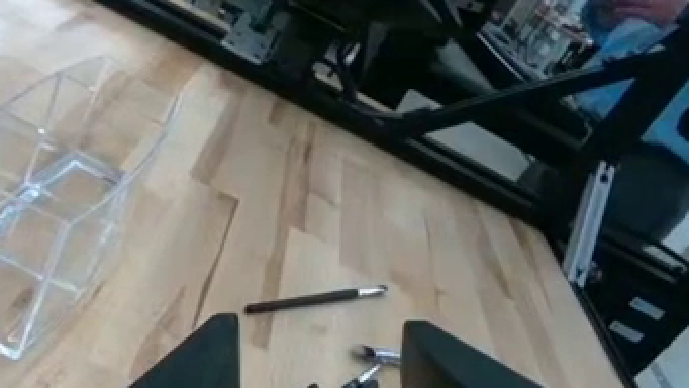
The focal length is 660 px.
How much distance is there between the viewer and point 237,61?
0.611 meters

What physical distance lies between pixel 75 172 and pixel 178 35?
0.903 feet

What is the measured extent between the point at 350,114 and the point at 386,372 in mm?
334

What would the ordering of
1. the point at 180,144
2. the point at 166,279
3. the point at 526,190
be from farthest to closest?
1. the point at 526,190
2. the point at 180,144
3. the point at 166,279

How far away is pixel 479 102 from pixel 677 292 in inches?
11.31

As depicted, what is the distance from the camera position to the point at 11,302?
26.3 cm

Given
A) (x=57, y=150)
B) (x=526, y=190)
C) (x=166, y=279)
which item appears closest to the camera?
(x=166, y=279)

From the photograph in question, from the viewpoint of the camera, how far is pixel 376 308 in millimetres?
394

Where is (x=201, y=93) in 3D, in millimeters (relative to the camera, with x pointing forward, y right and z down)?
(508, -113, -78)

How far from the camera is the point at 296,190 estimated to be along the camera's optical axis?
0.457m

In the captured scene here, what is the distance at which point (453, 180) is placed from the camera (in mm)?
666

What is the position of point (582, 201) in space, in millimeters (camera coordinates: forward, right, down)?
(726, 250, 9)

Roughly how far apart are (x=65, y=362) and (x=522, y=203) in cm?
52.9

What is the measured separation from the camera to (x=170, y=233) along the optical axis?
1.155ft

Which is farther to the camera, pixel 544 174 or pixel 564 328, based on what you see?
pixel 544 174

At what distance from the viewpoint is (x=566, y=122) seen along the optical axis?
2.603ft

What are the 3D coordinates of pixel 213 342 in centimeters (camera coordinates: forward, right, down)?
(9.1, -1.9, 2.1)

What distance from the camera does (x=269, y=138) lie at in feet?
1.657

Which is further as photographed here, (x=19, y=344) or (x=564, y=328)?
(x=564, y=328)

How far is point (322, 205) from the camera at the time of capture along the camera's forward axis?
459 mm

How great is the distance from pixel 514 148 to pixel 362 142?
0.251m

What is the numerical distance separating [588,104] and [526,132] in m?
0.091

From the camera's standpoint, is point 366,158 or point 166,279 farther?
point 366,158
